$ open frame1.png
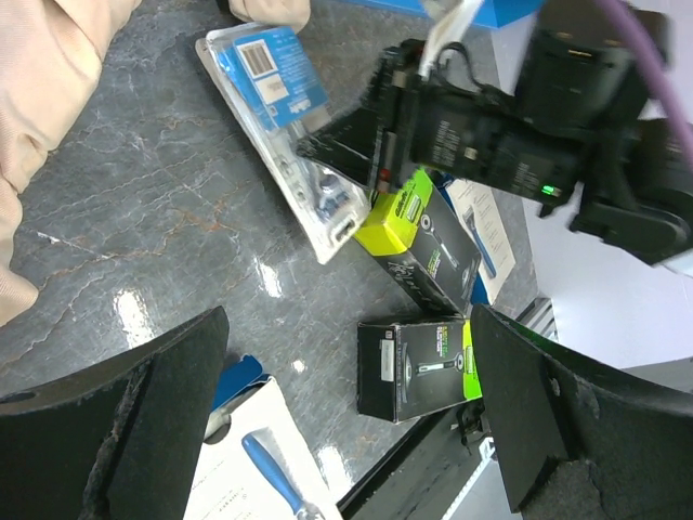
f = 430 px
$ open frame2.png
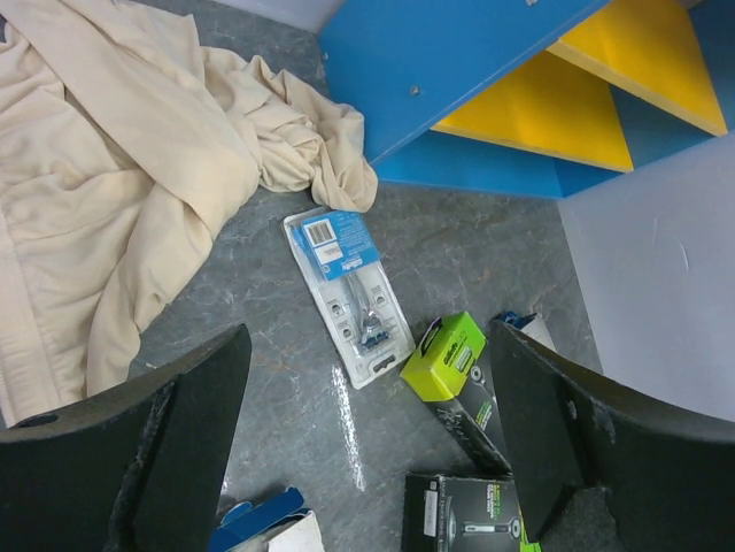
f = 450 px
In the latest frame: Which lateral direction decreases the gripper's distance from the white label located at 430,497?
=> Right
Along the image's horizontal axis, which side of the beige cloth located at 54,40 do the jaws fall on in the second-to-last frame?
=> Right
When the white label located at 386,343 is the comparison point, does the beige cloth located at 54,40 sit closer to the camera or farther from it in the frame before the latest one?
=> Closer
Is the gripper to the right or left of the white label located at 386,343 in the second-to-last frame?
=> Left
